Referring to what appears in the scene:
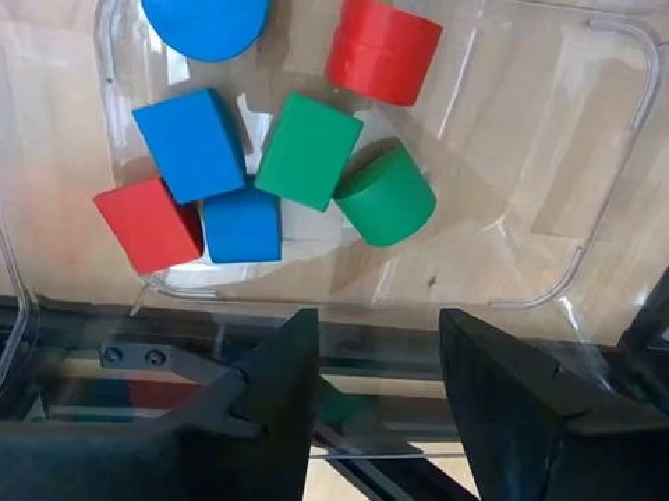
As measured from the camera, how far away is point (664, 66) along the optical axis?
7.52 inches

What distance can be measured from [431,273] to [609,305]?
0.112 metres

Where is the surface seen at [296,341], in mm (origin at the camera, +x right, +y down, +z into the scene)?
(-7, 17, 84)

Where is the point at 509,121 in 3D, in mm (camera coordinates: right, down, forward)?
(76, -56, 197)

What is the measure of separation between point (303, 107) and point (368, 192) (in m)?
0.042

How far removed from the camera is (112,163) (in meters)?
0.191

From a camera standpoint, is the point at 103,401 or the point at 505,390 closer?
the point at 505,390

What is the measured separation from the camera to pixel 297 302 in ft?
0.777

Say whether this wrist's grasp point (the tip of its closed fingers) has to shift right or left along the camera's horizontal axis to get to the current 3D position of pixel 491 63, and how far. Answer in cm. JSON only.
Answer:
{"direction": "right", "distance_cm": 5.4}

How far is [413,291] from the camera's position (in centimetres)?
23.9

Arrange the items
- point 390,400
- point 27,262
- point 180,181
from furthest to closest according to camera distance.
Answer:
point 390,400 → point 27,262 → point 180,181

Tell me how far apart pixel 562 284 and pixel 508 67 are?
0.407ft

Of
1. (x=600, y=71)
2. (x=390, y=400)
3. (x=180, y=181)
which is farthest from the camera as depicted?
(x=390, y=400)

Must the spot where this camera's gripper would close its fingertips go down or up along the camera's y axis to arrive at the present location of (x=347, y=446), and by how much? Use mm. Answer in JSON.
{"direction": "down", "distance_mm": 59}

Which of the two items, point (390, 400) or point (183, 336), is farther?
point (390, 400)

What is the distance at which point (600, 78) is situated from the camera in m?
0.191

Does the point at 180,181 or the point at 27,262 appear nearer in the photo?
the point at 180,181

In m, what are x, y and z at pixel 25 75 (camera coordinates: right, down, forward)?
(-0.118, -0.067, 0.171)

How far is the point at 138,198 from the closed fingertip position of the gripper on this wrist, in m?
0.112

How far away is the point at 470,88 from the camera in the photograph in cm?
18.8

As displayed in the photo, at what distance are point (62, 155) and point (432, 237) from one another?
0.557 ft

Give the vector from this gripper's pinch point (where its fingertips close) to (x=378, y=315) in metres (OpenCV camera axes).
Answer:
(0.014, 0.015, 0.136)

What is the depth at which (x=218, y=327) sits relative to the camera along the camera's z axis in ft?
0.776

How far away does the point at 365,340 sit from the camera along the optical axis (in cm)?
25.0

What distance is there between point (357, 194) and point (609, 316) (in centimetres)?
18.1

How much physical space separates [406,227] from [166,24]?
4.54 inches

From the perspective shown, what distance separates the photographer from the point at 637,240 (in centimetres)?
23.6
